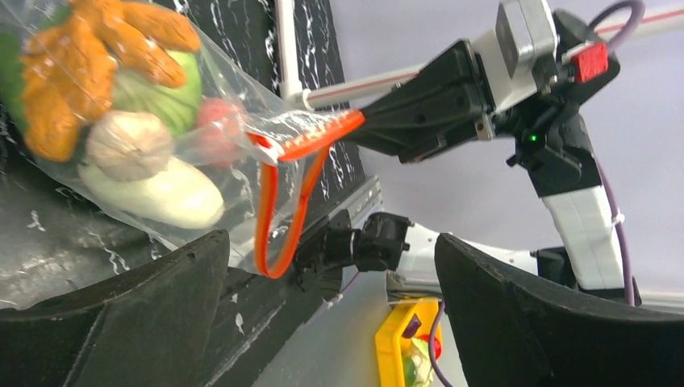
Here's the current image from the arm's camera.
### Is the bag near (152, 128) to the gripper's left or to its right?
left

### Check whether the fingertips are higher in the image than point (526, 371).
yes

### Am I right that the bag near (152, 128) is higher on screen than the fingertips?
yes

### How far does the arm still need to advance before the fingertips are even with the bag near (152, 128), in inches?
3.7 inches

